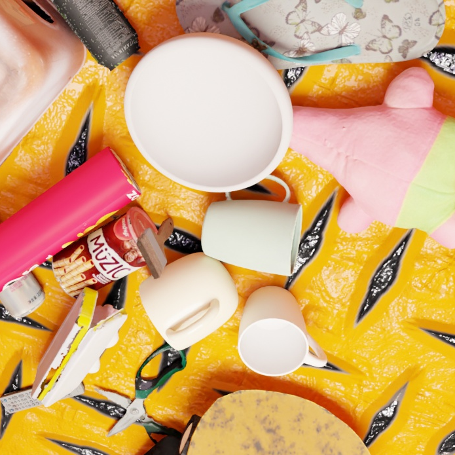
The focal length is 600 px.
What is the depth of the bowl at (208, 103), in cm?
63.2
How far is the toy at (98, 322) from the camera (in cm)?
81.0
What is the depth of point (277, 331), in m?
0.696
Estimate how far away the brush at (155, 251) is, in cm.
67.5
